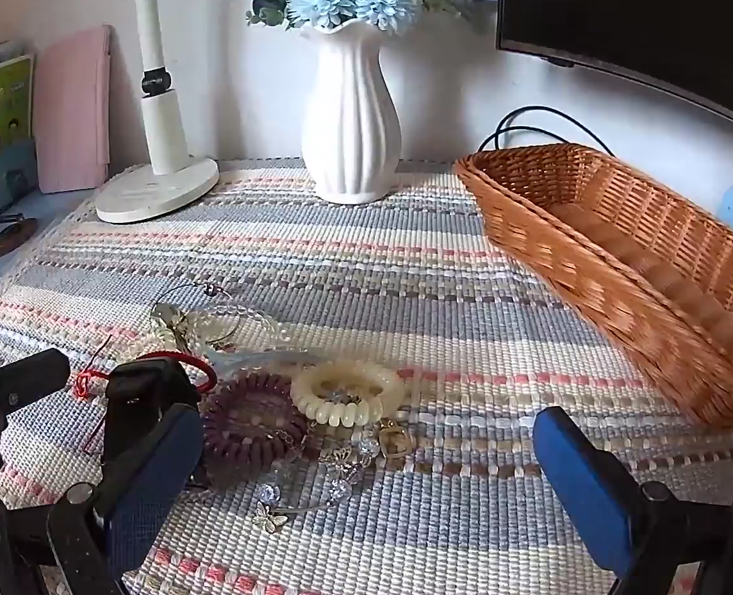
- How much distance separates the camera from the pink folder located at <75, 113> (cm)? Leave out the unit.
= 43.0
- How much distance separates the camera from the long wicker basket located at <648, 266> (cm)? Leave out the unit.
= 26.5
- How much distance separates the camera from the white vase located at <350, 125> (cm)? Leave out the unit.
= 31.8
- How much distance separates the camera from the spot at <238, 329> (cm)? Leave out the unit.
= 24.0
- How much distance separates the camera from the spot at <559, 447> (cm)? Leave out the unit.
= 8.8
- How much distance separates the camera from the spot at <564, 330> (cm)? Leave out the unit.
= 23.3
